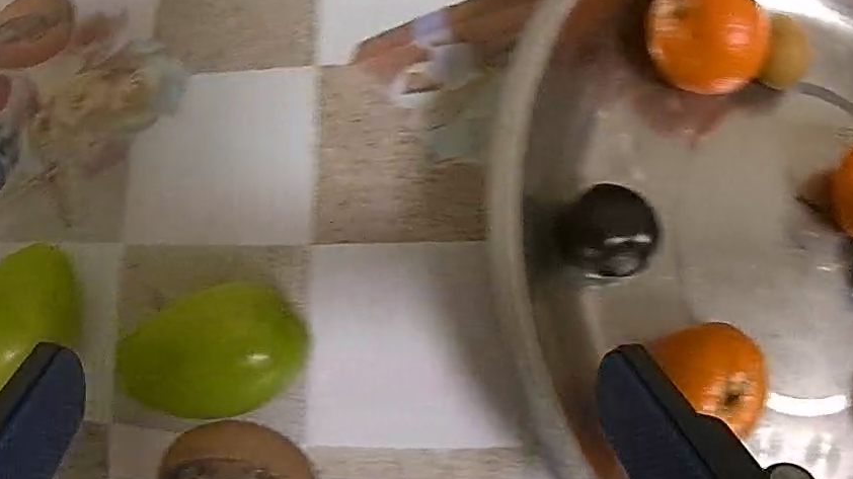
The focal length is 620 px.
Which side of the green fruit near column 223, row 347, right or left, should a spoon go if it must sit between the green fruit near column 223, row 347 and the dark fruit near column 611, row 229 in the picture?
Right
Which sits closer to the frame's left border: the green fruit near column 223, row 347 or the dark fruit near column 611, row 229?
The green fruit
